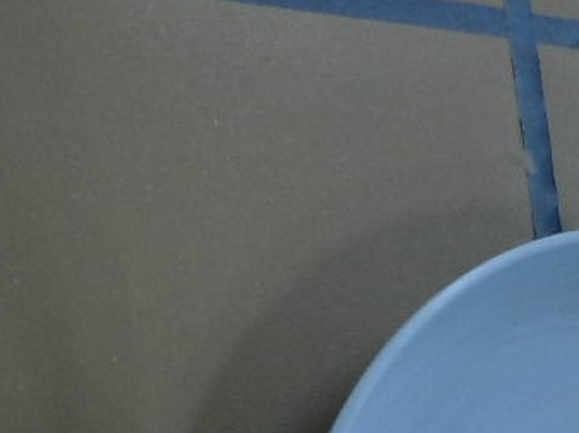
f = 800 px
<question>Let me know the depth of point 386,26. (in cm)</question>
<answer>It's about 23.0 centimetres away.</answer>
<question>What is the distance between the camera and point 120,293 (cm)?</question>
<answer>Estimated at 18.1 centimetres.</answer>
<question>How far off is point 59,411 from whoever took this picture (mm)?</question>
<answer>Roughly 169 millimetres from the viewpoint.</answer>
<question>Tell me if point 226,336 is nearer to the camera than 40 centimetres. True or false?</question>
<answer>True.</answer>
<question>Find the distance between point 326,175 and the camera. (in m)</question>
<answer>Close to 0.210 metres.</answer>
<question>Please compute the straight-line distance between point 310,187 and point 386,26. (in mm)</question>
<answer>Approximately 56 millimetres.</answer>
